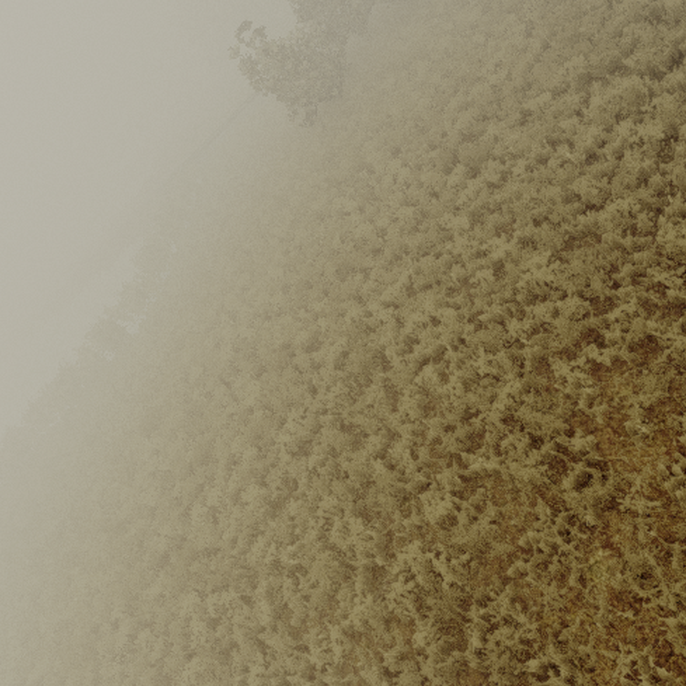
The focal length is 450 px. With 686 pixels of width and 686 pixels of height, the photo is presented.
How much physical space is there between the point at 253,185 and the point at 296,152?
14.5 ft

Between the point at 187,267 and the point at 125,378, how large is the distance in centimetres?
668

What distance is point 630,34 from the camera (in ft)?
33.5

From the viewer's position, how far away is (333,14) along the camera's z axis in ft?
69.7

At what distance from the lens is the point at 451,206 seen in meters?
11.6

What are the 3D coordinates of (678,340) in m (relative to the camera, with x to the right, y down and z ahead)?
(4.36, -0.08, 6.38)

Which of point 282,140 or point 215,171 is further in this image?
point 215,171

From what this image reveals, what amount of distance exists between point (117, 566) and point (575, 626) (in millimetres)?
11901

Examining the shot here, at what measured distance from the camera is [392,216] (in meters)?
13.1

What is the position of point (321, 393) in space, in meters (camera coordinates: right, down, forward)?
(-0.57, 1.19, 11.24)

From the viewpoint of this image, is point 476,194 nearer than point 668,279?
No

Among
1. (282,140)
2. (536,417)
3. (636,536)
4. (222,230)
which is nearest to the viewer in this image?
(636,536)

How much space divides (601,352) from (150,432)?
1447 cm

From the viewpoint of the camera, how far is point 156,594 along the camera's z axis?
443 inches

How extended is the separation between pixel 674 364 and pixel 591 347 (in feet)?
3.46

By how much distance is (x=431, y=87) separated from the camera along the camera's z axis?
15.3m

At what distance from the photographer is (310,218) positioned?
1634cm

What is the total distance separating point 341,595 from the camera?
26.5 ft

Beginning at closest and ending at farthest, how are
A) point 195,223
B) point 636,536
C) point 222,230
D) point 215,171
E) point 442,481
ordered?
1. point 636,536
2. point 442,481
3. point 222,230
4. point 195,223
5. point 215,171

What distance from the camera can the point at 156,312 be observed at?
23.1 meters

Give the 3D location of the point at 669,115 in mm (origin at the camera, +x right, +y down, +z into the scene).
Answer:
(5789, -4103, 8285)

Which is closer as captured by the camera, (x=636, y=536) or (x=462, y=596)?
(x=636, y=536)
